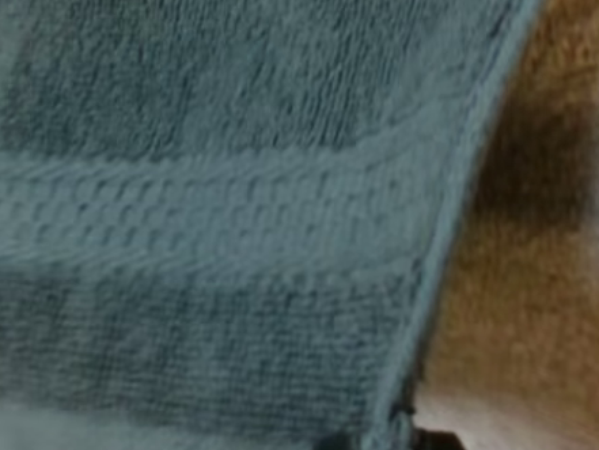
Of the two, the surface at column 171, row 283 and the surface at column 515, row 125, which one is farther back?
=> surface at column 171, row 283
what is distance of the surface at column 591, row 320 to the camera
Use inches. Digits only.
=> 5.3
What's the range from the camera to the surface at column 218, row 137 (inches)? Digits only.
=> 6.3
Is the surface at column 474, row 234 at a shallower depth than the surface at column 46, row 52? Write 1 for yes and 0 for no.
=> 1
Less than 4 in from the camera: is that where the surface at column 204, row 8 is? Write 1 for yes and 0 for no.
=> 0
